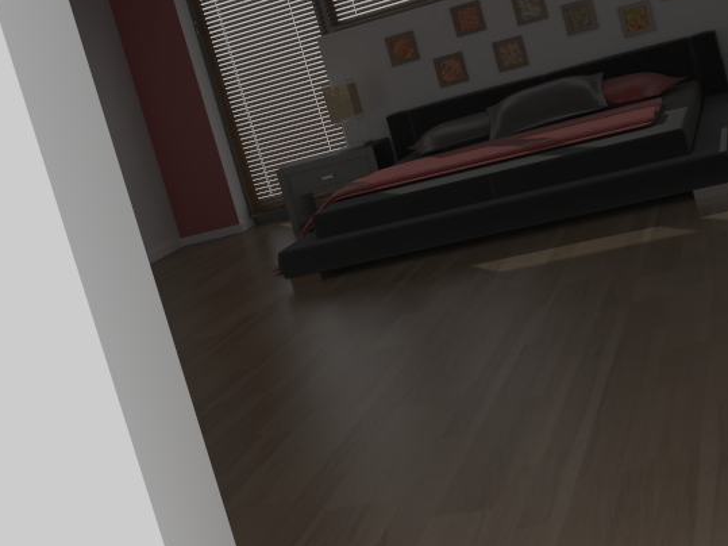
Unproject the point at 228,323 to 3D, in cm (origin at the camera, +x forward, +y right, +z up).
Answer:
(549, -62, -23)

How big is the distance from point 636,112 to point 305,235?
1.79m

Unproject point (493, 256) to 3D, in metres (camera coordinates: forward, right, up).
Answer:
(5.31, 0.57, 0.08)

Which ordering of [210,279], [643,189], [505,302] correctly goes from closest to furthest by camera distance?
[505,302], [643,189], [210,279]

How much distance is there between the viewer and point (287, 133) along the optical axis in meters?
8.66

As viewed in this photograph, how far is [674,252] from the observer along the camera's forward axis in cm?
444

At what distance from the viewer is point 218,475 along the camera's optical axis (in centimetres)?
338

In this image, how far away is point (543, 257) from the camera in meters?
4.99

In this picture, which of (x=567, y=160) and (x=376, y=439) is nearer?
(x=376, y=439)

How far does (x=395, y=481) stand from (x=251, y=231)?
228 inches

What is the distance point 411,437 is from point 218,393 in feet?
4.02

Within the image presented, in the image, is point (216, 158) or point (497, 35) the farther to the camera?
point (216, 158)

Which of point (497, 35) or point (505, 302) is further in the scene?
point (497, 35)

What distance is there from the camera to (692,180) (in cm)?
522

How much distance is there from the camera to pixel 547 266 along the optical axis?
479 centimetres

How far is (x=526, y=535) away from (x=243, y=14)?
663 cm

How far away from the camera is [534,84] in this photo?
24.8 ft

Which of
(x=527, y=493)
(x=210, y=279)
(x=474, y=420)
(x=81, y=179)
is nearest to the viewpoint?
(x=81, y=179)

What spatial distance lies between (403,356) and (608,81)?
141 inches

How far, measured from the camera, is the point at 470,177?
5.68 metres

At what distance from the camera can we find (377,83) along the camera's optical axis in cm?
806

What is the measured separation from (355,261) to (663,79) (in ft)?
7.81

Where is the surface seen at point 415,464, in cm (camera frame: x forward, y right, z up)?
(302, 13, -48)
